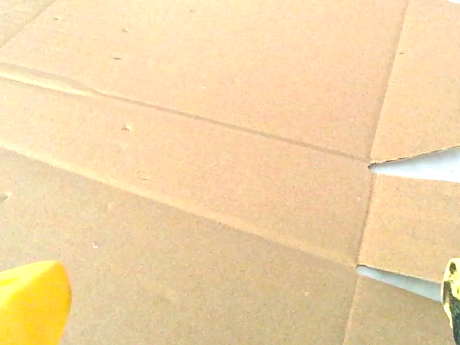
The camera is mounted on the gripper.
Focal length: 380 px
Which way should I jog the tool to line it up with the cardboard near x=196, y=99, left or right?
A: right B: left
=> B
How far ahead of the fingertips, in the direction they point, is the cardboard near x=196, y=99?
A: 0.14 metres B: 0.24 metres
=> A
